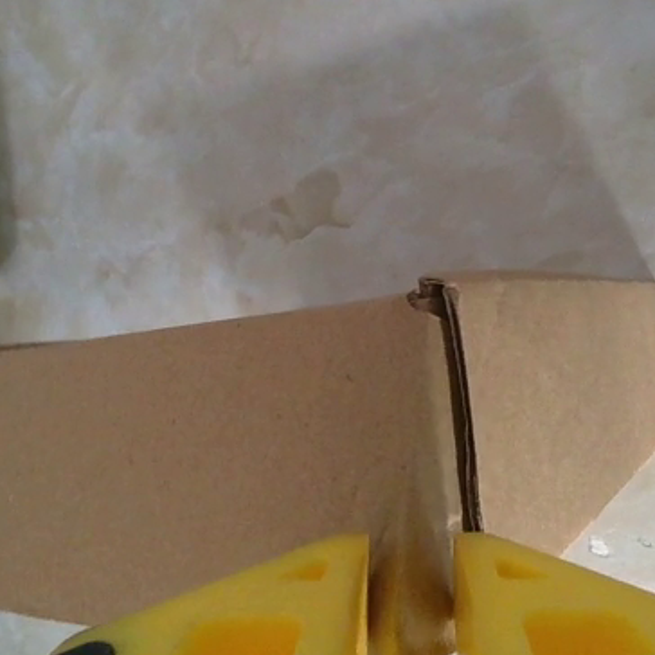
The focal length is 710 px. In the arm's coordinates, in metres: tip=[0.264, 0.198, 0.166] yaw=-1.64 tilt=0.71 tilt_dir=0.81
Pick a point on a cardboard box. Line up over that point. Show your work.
Cardboard box: pixel (76, 481)
Spot straight below the gripper: (415, 568)
Offset right in the image: about -0.071 m
Offset up in the image: about 0.001 m
Image right, in the arm's axes = (cos(yaw), sin(yaw)) = (cos(-1.64), sin(-1.64)) = (-0.069, -0.998)
Image up, in the arm's axes = (-sin(yaw), cos(yaw)) = (0.998, -0.069)
Move = offset right * image right + offset up * image up = -0.071 * (-0.069, -0.998) + 0.001 * (0.998, -0.069) = (0.006, 0.071) m
Target = tip + move = (0.264, 0.198) + (0.006, 0.071) = (0.270, 0.269) m
Length of the move = sqrt(0.006^2 + 0.071^2) = 0.071 m
Lined up to begin with (within 0.02 m)? 0.071 >= 0.02, so no
